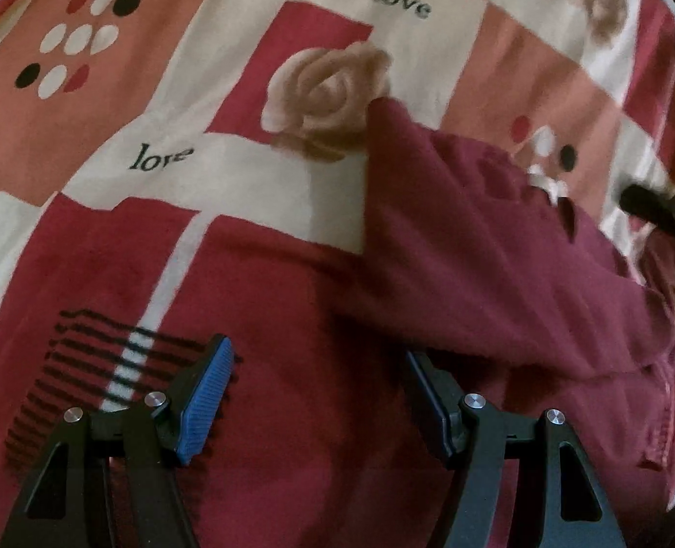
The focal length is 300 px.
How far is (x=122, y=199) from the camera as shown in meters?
0.146

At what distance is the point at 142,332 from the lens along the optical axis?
11.3 centimetres

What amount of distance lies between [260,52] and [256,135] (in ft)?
0.266

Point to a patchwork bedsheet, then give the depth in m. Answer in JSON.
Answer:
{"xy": [161, 110], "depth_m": 0.185}

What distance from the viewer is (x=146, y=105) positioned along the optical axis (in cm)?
18.3

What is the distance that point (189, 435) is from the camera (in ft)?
0.208

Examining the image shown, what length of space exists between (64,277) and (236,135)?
15.4 cm

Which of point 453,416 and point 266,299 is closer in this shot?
point 453,416

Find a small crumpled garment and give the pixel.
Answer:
(501, 262)

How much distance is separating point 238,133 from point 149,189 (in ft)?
0.268

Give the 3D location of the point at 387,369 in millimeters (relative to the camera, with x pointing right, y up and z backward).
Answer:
(23, -44, -132)

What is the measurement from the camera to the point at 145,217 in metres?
0.141

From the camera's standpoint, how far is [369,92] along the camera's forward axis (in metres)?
0.221

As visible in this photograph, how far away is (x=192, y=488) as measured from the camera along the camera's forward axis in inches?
3.42

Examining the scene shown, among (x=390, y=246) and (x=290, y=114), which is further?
(x=290, y=114)

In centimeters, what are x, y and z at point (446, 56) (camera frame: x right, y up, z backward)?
(10.6, 20.0, -21.3)

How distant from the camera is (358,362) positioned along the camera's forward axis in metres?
0.132

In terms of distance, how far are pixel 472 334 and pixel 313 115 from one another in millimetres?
197

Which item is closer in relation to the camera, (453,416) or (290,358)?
(453,416)
